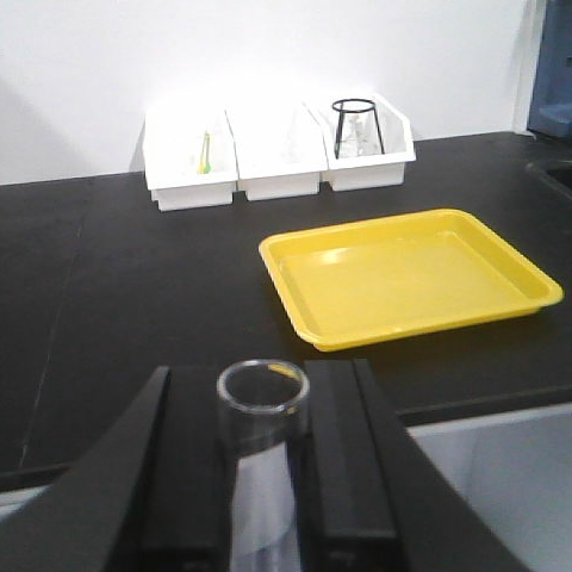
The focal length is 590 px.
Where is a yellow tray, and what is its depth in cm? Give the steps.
Position in the image: (373, 280)
Edge pixels: (280, 296), (524, 256)
Size in pixels = √((524 - 280)² + (296 - 256)²) = 247 px
Real size ≈ 33.1 cm
Distance from the camera = focal length × real size / size in pixels = 590 × 33.1 / 247 = 79.1 cm
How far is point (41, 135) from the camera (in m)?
1.149
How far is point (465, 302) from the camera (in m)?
0.757
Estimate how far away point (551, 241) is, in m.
0.879
